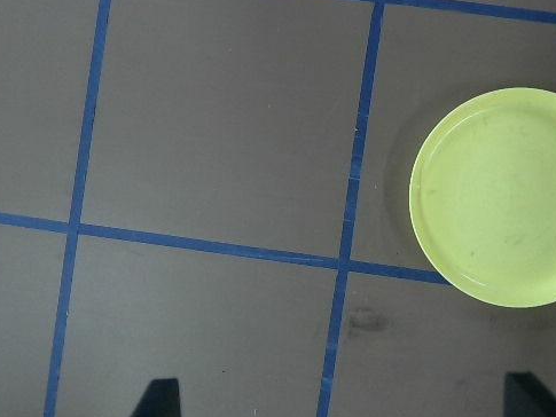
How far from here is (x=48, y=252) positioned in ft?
1.60

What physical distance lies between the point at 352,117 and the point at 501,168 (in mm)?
137

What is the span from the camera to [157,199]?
477 millimetres

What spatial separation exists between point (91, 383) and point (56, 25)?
12.70 inches

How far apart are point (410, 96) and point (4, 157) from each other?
368 mm

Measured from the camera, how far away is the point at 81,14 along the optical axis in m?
0.47

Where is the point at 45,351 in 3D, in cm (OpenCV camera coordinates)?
(-21.0, 12.9, 49.2)

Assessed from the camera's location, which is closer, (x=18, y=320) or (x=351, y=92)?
(x=351, y=92)

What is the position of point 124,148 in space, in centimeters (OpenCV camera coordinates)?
(-13.7, -5.4, 47.8)

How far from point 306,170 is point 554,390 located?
290mm

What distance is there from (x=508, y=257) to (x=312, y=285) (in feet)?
0.56

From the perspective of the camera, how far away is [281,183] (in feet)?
1.54

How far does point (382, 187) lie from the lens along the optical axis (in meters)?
0.46

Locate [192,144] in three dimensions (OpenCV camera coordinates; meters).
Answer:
(-0.076, -0.057, 0.473)

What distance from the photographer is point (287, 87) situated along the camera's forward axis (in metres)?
0.46

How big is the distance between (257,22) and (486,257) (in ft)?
0.94

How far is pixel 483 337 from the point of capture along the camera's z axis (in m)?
0.46

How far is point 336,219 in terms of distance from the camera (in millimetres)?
467

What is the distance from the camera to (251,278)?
0.47 m

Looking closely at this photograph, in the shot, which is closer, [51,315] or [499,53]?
[499,53]
